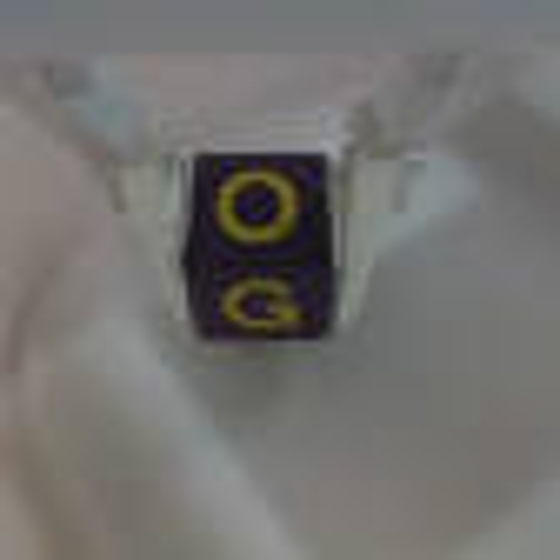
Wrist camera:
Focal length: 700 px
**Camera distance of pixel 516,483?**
Somewhere near 17.5 cm.

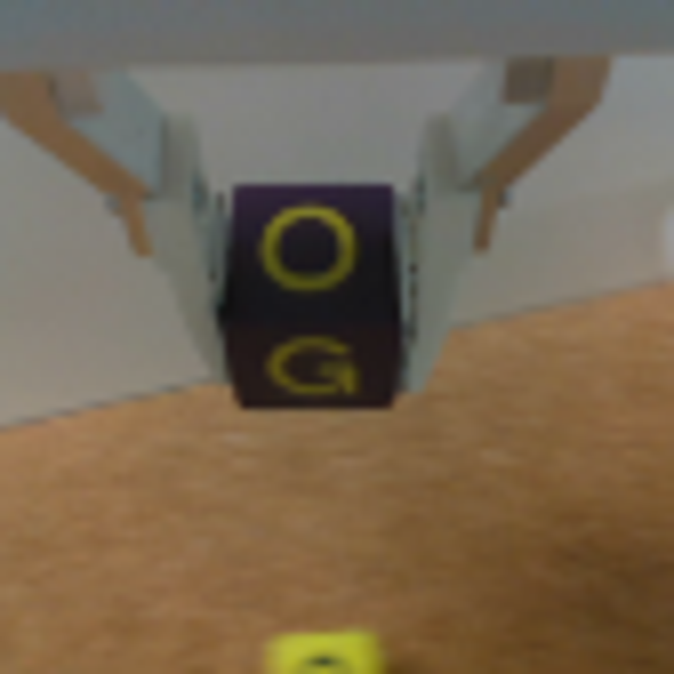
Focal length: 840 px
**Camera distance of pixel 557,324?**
Somewhere near 40.1 cm.

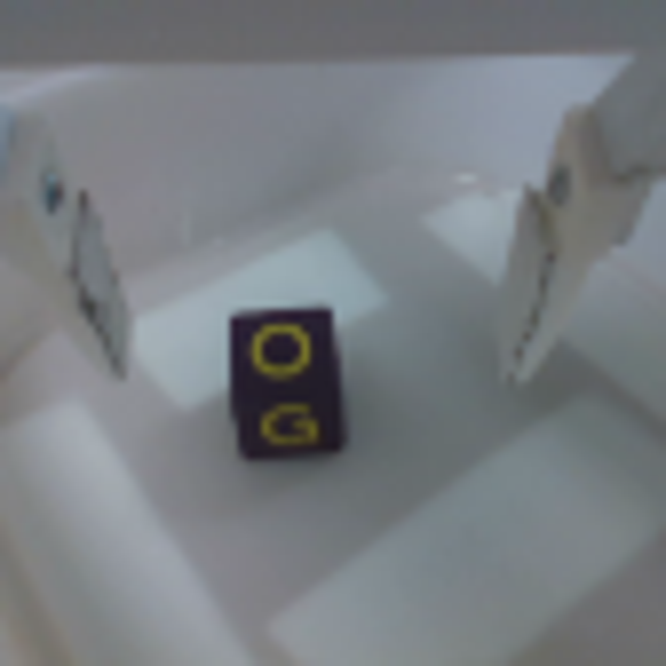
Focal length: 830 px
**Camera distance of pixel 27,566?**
Somewhere near 25.4 cm.

